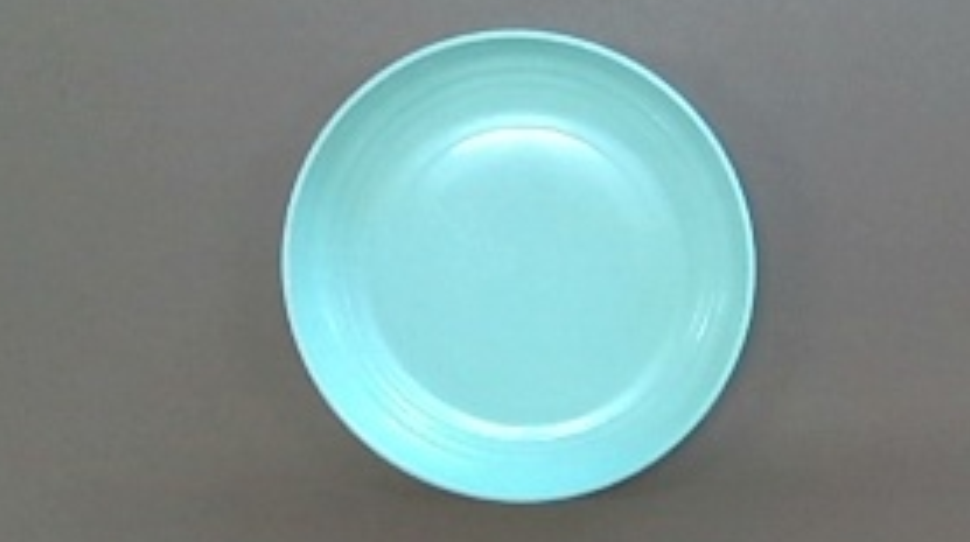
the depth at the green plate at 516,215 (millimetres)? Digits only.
583
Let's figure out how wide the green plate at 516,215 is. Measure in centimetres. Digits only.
19.7
